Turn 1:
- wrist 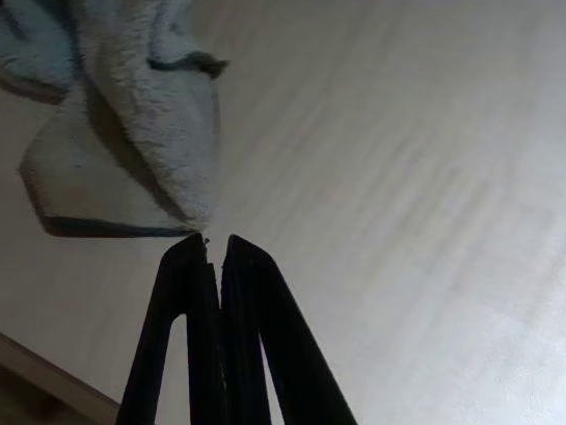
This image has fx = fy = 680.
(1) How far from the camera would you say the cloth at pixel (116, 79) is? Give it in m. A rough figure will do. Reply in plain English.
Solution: Around 0.31 meters.
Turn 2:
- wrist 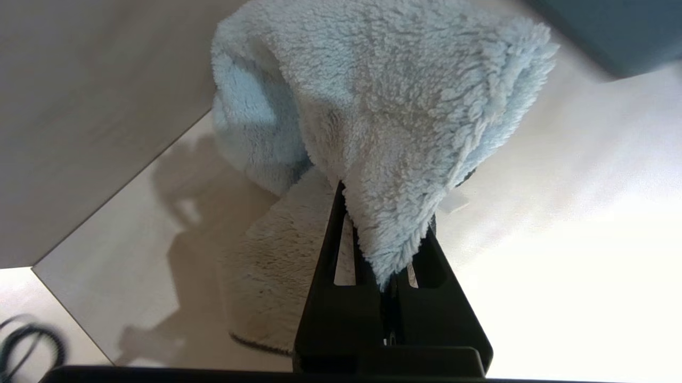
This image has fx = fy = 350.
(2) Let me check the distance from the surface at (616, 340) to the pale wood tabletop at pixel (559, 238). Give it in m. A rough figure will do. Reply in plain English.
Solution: About 0.06 meters apart.
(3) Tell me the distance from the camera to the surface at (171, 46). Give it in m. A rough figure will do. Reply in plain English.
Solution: Roughly 0.15 meters from the viewpoint.
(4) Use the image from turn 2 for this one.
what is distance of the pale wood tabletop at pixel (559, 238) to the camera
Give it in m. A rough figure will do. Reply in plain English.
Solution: 0.20 meters.
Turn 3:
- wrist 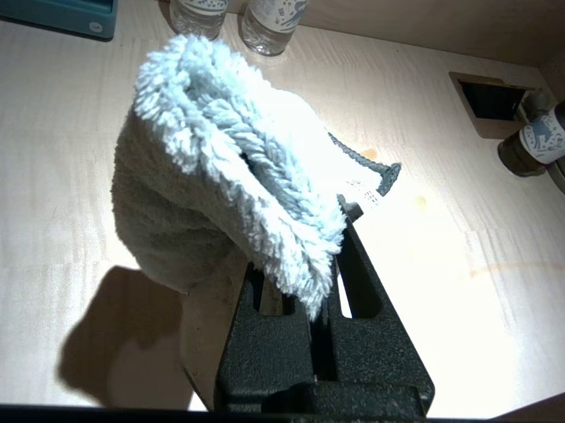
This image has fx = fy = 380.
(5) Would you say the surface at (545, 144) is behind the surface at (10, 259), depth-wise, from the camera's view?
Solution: Yes.
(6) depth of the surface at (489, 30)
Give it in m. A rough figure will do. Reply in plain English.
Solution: Around 0.66 meters.
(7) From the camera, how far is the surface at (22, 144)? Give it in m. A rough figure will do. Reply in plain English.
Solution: The surface at (22, 144) sits about 0.33 meters away.
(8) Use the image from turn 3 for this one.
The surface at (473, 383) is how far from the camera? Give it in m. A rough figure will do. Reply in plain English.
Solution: 0.41 meters from the camera.
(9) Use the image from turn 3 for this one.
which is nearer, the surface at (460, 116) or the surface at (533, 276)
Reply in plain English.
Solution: The surface at (533, 276) sits closer.
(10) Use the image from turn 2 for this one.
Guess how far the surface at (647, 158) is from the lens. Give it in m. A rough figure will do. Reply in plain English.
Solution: The surface at (647, 158) sits about 0.20 meters away.
